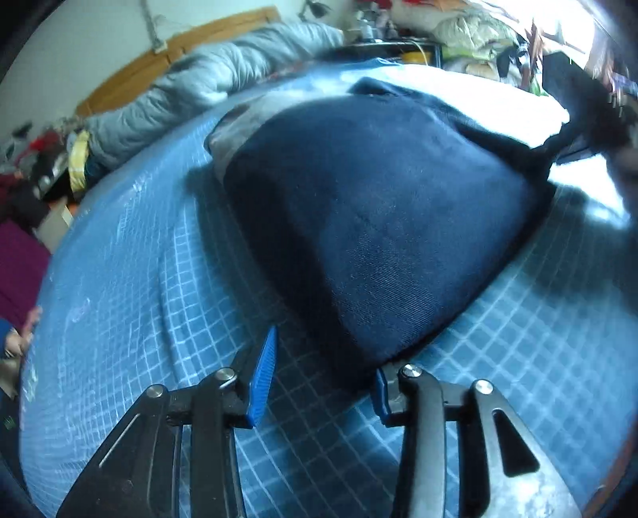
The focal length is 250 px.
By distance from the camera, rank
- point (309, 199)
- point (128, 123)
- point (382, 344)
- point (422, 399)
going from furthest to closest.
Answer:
point (128, 123), point (309, 199), point (382, 344), point (422, 399)

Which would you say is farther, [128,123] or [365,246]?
[128,123]

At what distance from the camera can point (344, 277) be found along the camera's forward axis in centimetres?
10.3

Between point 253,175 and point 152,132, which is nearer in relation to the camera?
point 253,175

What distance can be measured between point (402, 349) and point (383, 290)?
0.082 feet

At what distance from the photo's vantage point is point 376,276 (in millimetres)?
100

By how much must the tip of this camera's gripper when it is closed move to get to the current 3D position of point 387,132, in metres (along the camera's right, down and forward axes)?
(0.050, -0.130, 0.017)

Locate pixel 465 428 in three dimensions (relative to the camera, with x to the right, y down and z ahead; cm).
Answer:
(5.1, 5.5, 6.0)

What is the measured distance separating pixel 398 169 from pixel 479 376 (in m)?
0.118

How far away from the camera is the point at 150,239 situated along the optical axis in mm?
206

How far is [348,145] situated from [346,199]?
48 millimetres

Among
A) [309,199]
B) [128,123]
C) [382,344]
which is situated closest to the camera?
[382,344]

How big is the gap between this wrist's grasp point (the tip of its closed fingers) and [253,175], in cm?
11.1

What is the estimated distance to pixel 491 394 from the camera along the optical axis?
2.50 inches

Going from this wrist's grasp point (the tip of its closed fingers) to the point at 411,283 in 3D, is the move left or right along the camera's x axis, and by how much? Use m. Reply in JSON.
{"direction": "right", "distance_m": 0.039}

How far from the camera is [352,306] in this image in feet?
0.317

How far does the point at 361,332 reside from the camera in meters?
0.092

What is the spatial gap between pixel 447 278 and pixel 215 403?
10.2 centimetres

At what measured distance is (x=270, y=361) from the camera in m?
0.096

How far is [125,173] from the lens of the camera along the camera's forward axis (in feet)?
1.591

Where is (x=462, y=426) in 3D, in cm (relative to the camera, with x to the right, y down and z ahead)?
(5.1, 5.5, 6.3)

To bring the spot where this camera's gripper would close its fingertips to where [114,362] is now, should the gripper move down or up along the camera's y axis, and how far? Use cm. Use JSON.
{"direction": "down", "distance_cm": 3.3}

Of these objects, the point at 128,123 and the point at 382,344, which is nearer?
the point at 382,344

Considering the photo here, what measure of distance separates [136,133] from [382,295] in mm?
1140

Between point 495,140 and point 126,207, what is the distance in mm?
466

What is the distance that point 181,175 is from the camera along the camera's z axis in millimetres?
285

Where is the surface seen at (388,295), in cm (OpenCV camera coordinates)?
(2.9, 1.0, 9.6)
